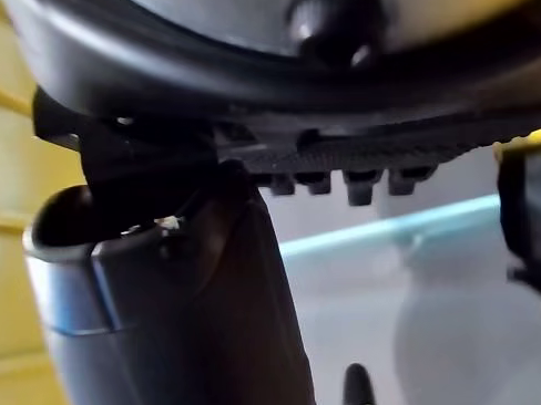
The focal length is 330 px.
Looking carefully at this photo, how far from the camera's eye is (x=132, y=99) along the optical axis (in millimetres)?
64

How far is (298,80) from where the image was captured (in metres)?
0.058

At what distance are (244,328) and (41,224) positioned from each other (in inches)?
1.67

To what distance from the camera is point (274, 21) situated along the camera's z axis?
0.053 meters

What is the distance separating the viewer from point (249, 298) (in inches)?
2.70

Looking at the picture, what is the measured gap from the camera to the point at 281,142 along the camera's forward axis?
7.3cm

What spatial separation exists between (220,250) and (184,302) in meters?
0.011

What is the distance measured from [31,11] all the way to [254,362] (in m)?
0.071

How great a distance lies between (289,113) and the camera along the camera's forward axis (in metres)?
0.062

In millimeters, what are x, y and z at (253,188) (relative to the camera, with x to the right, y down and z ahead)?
(-4, -3, 79)

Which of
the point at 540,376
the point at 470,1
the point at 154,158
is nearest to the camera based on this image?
the point at 470,1

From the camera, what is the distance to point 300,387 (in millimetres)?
78

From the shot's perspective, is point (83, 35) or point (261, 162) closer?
point (83, 35)

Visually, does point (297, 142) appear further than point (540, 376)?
No

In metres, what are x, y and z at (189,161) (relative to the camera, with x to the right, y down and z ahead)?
(-0.017, -0.009, 0.072)

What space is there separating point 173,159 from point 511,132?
0.238 feet

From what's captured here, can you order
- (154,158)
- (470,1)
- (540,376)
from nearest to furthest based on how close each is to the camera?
(470,1) < (154,158) < (540,376)

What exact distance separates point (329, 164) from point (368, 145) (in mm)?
12

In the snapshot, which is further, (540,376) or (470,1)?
(540,376)

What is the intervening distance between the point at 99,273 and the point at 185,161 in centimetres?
2.7

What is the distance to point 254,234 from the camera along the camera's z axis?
0.073 meters

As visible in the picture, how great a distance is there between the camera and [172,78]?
59 millimetres

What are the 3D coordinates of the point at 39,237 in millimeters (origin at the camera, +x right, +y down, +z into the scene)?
(-41, 6, 63)
